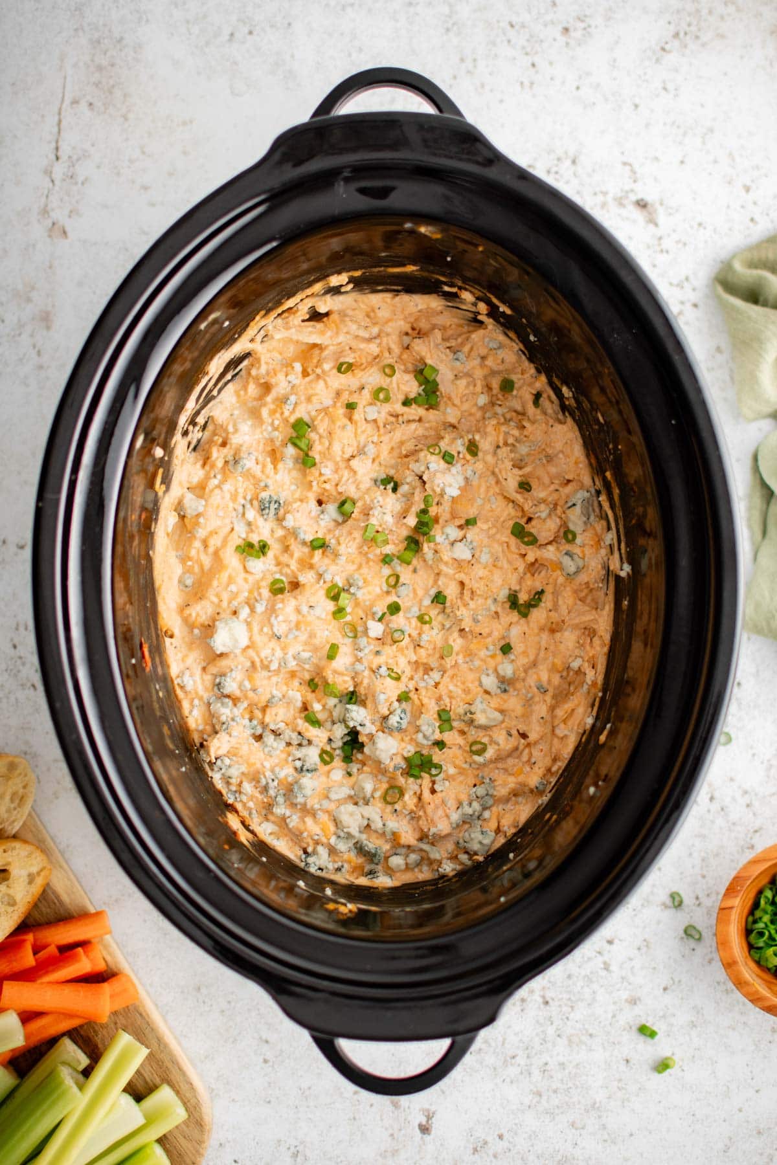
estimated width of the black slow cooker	27.2 cm
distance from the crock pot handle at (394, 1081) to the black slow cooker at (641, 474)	26.5 cm
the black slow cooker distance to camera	46.8 cm
